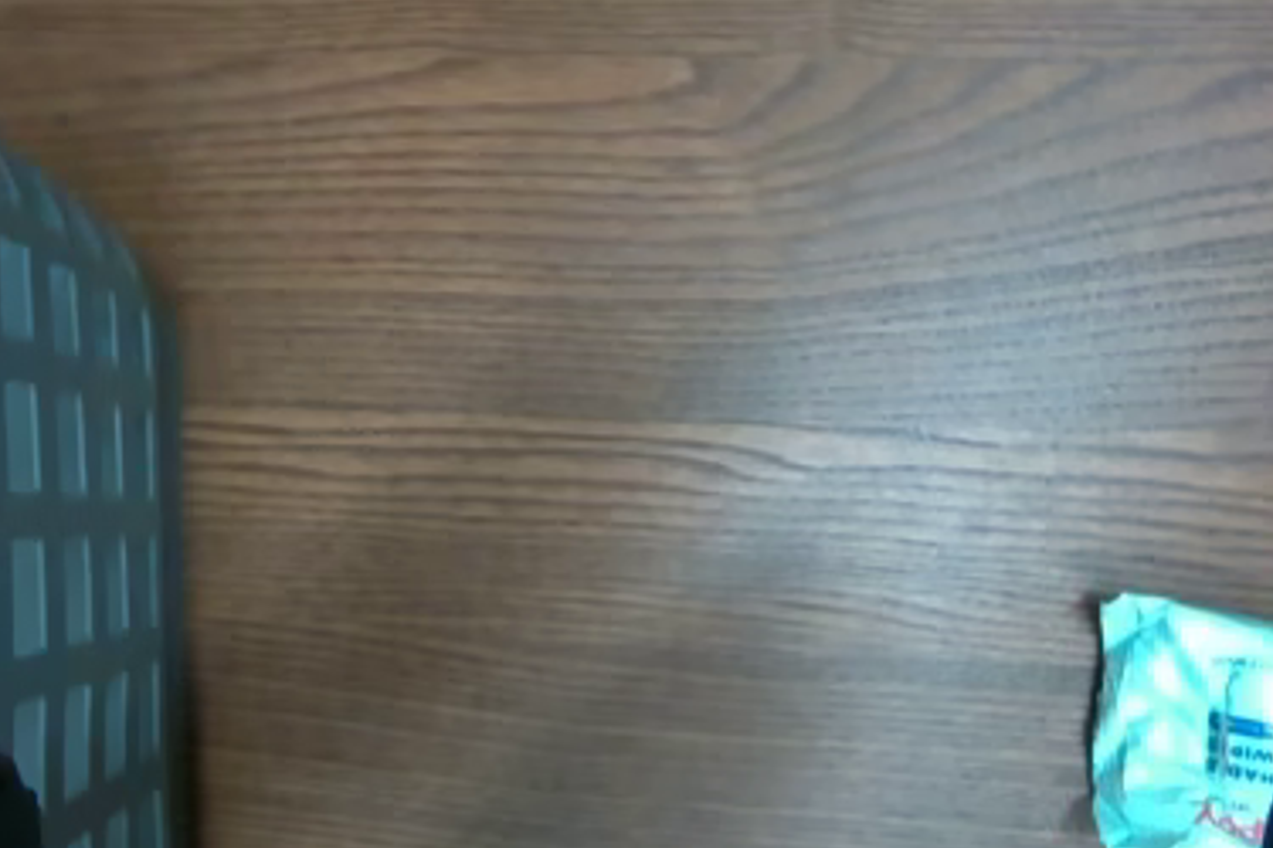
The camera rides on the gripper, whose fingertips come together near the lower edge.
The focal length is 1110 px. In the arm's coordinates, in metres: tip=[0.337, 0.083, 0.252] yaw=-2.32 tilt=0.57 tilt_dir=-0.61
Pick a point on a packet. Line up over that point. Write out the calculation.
Packet: pixel (1233, 690)
Spot straight below the gripper: (682, 621)
Gap right in the image ≈ 0.158 m
Gap up in the image ≈ -0.016 m
Image right, in the arm's axes = (cos(yaw), sin(yaw)) = (cos(-2.32), sin(-2.32)) = (-0.681, -0.732)
Image up, in the arm's axes = (-sin(yaw), cos(yaw)) = (0.732, -0.681)
Move = gap right * image right + gap up * image up = 0.158 * (-0.681, -0.732) + (-0.016) * (0.732, -0.681) = (-0.119, -0.105) m
New position = tip + move = (0.337, 0.083) + (-0.119, -0.105) = (0.218, -0.022) m
Length of the move = sqrt((-0.119)^2 + (-0.105)^2) = 0.159 m
Lined up already (within 0.02 m)? 0.159 >= 0.02, so no
